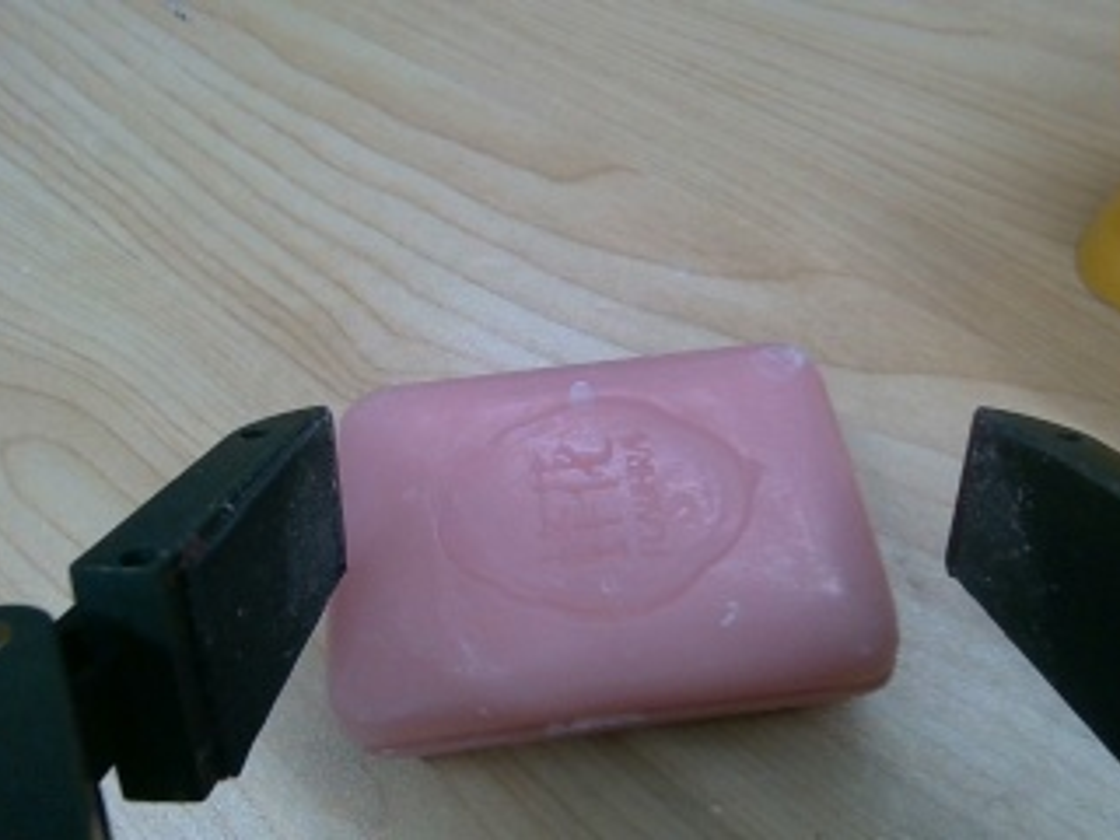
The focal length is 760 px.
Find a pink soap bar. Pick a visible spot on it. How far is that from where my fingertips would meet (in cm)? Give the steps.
Where the fingertips would meet: at (643, 463), depth ≈ 11.2 cm
Pink soap bar: at (617, 568), depth ≈ 10.2 cm
Ahead = object depth − fingertip depth = 10.2 − 11.2 = -1.0 cm
Right of the fingertips ≈ -0.4 cm
Down from the fingertips ≈ 1.4 cm
Total distance = √(ahead² + right² + down²) = √((-1.0)² + (-0.4)² + 1.4²) = 1.8 cm
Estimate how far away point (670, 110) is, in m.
0.187
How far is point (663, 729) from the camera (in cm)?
11.8
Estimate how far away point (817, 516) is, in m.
0.106
